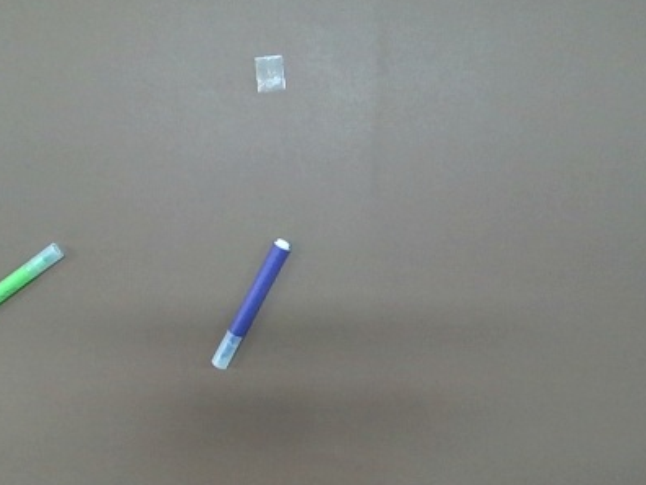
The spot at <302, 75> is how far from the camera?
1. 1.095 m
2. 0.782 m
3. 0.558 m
3.
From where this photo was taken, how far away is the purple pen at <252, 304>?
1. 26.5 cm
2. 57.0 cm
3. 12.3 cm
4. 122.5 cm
2.
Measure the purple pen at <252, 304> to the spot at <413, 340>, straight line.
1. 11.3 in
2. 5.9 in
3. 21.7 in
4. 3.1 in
2.
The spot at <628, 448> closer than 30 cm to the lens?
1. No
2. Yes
1.
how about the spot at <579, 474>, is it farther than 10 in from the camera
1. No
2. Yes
2.
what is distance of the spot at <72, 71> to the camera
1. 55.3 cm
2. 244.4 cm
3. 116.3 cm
1.
